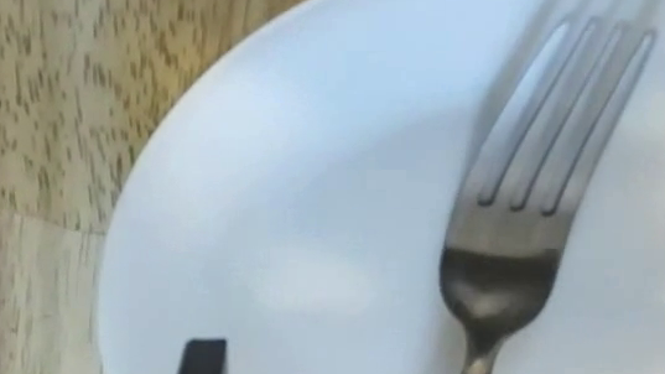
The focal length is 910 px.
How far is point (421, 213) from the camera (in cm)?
20.2
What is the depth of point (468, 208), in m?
0.200
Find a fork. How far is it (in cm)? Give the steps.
Pixel: (526, 180)
Edge pixels: (440, 269), (541, 310)
Size in pixels = sqrt((541 - 440)^2 + (310 - 269)^2) = 109 px
Physical size ≈ 2.5 cm
Depth = focal length * physical size / size in pixels = 910 * 2.5 / 109 = 20.9 cm
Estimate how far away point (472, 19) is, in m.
0.177
